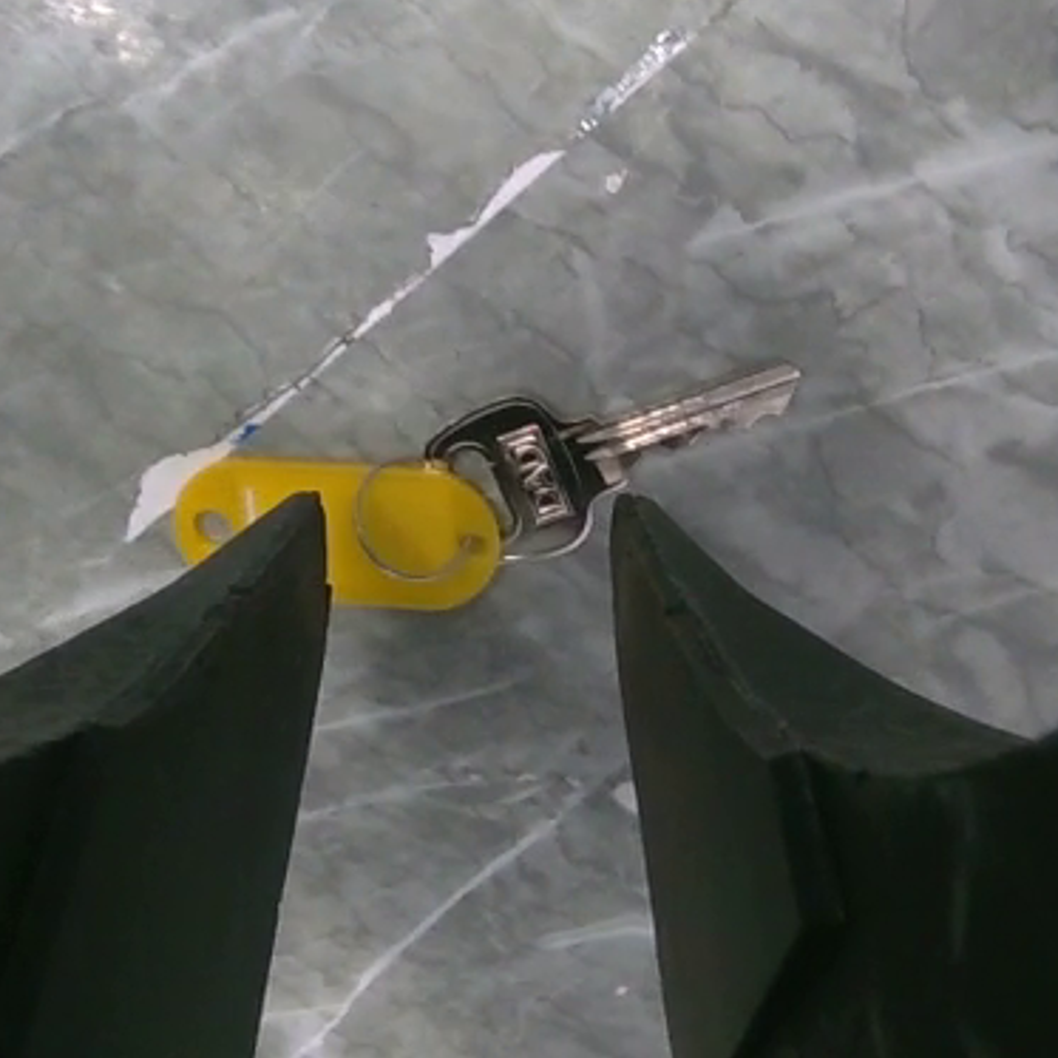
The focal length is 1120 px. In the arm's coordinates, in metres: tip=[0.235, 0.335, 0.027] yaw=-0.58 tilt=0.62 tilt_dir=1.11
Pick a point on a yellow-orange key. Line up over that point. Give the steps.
Yellow-orange key: pixel (409, 531)
Spot straight below the gripper: (473, 493)
Offset right in the picture ≈ -0.009 m
Offset up in the picture ≈ -0.006 m
Picture right, in the arm's axes = (cos(yaw), sin(yaw)) = (cos(-0.58), sin(-0.58)) = (0.836, -0.548)
Picture up, in the arm's axes = (-sin(yaw), cos(yaw)) = (0.548, 0.836)
Move = offset right × picture right + offset up × picture up = -0.009 × (0.836, -0.548) + (-0.006) × (0.548, 0.836) = (-0.011, 0.000) m
Target = tip + move = (0.235, 0.335) + (-0.011, 0.000) = (0.224, 0.335) m
Length of the move = √((-0.011)² + 0.000²) = 0.011 m
Lined up before moving (within 0.02 m)? 0.011 < 0.02, so yes
